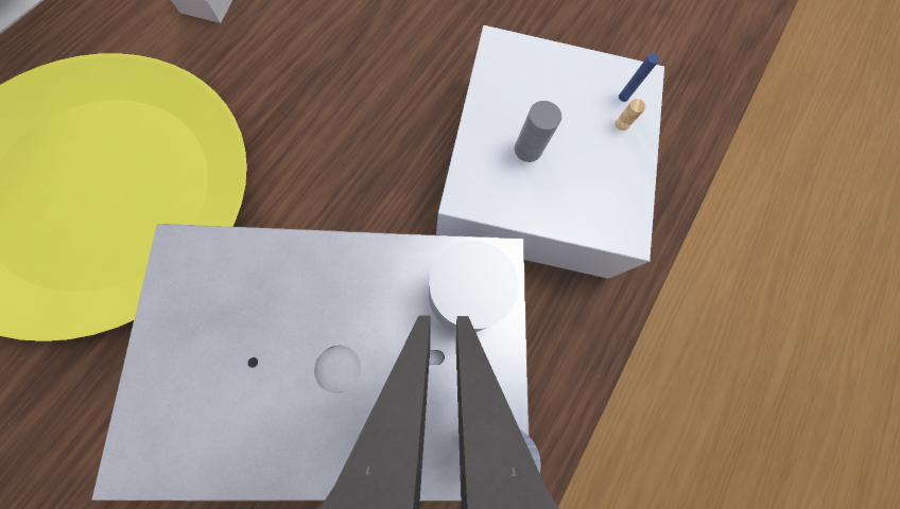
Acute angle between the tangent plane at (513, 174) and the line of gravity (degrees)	90
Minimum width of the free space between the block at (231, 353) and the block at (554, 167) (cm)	1.4
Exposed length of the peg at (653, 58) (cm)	3.2
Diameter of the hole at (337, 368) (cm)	1.9
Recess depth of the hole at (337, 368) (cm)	0.4
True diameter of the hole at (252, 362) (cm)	0.4
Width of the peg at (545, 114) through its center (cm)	1.7
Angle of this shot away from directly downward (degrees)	15
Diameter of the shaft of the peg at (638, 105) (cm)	0.9
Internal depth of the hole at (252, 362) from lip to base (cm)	0.8
